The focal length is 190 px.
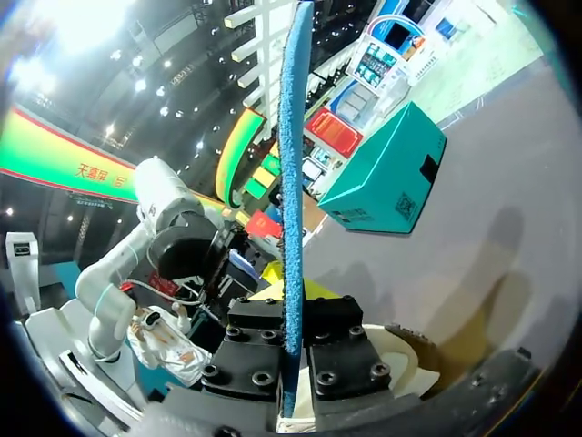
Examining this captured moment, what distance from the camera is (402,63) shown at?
4.164m

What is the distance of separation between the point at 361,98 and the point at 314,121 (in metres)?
2.262

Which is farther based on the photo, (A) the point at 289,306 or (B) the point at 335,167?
(B) the point at 335,167

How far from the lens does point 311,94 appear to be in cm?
757.0

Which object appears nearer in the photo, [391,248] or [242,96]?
[391,248]

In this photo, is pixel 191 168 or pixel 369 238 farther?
pixel 191 168

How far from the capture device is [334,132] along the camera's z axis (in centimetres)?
703.2

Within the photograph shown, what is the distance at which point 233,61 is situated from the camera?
4708 mm

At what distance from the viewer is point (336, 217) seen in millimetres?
634

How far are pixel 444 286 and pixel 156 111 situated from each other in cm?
640.9

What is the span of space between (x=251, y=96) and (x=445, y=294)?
25.983 feet

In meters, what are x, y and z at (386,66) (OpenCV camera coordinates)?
(3.091, -4.892, 4.682)

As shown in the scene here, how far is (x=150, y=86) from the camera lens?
3295mm

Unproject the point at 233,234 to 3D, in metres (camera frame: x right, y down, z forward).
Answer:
(-0.073, 0.029, 0.217)

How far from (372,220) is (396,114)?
1.018 ft

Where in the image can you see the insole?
(293, 137)

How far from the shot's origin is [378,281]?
32.5 centimetres

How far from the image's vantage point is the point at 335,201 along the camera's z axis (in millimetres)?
496
